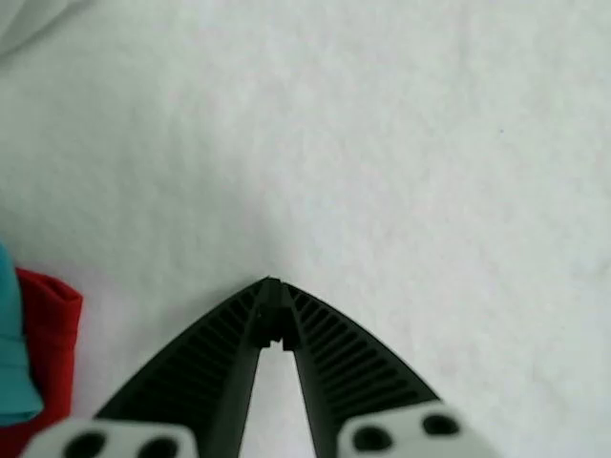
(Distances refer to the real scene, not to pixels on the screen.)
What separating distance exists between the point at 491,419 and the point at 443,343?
3.5 cm

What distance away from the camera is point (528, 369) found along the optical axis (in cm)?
15.7

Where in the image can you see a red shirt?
(38,354)

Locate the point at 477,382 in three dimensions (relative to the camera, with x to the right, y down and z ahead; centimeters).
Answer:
(6.3, 5.6, 15.7)

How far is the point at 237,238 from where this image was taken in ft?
0.49

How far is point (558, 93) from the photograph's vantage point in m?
0.14

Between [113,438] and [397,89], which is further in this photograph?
[397,89]

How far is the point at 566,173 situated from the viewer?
0.15 m

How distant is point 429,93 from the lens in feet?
0.46

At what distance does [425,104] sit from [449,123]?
0.034 feet

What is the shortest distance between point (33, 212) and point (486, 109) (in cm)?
15.6

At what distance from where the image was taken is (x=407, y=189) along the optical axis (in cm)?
14.7

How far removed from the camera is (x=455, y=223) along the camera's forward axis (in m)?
0.15

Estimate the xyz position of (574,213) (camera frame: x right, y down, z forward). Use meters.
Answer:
(0.093, -0.005, 0.149)

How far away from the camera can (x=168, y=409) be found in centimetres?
8.3

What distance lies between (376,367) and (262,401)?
0.08 metres

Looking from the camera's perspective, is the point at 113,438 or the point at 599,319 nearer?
the point at 113,438
